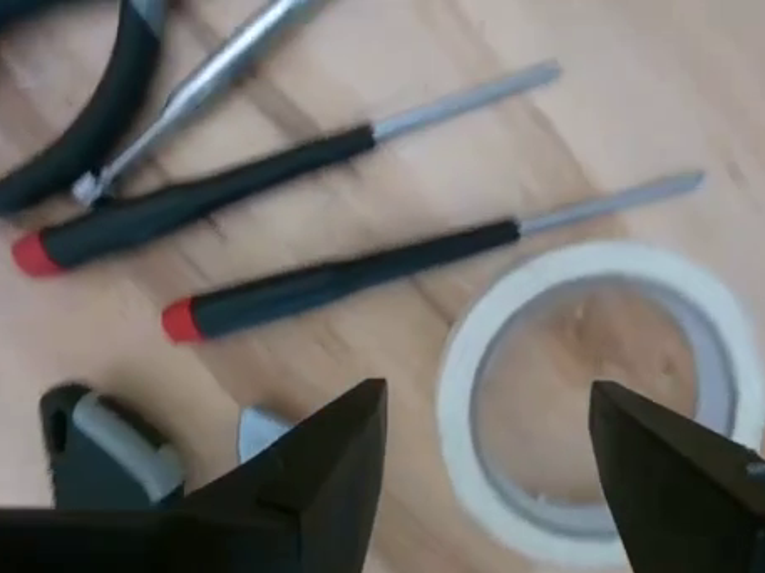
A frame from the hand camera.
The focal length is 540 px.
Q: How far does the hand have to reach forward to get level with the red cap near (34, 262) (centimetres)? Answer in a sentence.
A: The red cap near (34, 262) lies ahead of the gripper tips, along the gripper axis, by 5.2 cm.
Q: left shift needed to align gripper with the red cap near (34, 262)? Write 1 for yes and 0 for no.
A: 1
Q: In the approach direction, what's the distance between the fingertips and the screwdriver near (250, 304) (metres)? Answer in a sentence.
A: For the fingertips to be even with the screwdriver near (250, 304), the arm must advance 0.051 m.
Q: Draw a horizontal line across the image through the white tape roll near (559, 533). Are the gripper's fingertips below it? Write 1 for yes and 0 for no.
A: 0.
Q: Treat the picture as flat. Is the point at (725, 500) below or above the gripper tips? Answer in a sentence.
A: The point at (725, 500) appears below the gripper tips in the picture.
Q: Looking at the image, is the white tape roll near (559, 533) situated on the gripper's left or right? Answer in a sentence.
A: For alignment with the white tape roll near (559, 533), the direction of travel is right.
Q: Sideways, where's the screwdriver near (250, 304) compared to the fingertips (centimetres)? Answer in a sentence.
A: The lateral offset of the screwdriver near (250, 304) from the gripper fingertips is 6.6 cm left.
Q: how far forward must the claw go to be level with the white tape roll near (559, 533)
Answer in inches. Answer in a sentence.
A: The gripper's remaining advance to be level with the white tape roll near (559, 533) is 1.3 in.
